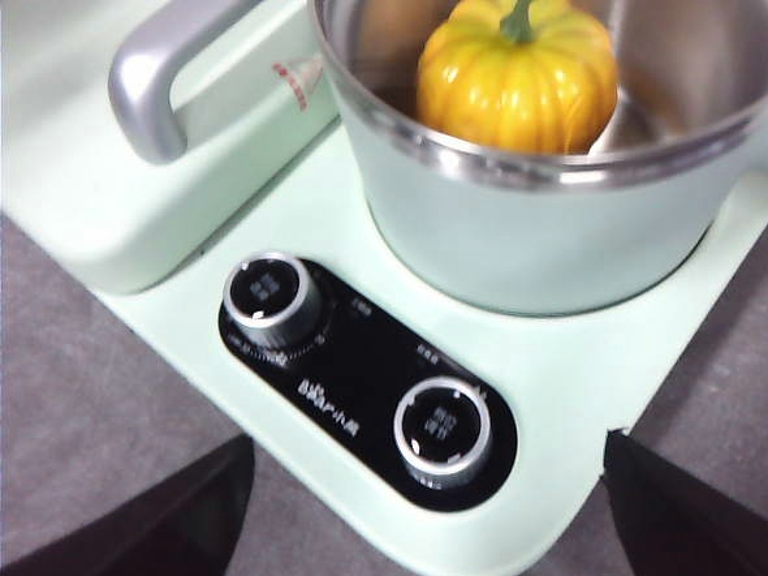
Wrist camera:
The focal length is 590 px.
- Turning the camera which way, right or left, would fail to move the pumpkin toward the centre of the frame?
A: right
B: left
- B
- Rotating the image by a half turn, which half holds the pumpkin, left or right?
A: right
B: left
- B
